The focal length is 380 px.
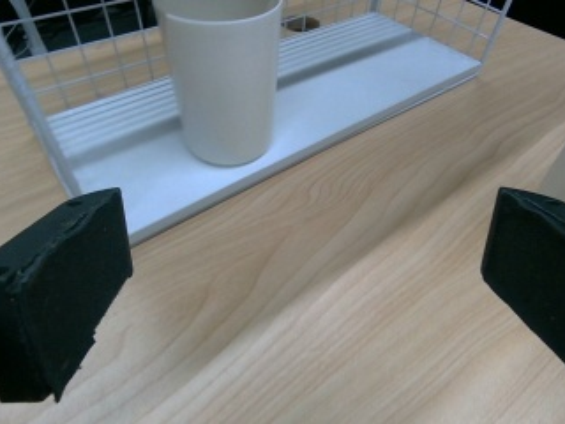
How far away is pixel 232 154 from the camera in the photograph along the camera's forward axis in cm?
25.9

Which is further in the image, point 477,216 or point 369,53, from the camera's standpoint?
point 369,53

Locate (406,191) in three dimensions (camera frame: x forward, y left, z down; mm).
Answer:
(287, -93, -15)

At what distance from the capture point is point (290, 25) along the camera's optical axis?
47.1 centimetres

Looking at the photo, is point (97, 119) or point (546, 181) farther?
point (97, 119)

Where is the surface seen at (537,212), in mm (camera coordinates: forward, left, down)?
(72, -48, 0)

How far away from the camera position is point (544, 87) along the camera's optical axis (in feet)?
1.324

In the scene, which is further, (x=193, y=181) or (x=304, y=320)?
(x=193, y=181)

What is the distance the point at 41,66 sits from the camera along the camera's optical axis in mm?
381

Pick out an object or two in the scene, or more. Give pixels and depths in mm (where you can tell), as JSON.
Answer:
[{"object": "beige cup", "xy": [226, 75], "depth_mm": 212}, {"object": "wire rack", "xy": [331, 75]}]

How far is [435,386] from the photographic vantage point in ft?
0.637

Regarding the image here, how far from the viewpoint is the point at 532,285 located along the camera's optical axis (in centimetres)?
7.4

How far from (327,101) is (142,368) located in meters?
0.247

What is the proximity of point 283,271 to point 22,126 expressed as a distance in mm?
257

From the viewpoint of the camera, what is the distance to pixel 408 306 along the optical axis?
0.733ft

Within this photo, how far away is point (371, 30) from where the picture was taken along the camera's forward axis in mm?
426

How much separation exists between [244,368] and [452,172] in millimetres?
221

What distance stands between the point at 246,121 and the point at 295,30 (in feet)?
0.914
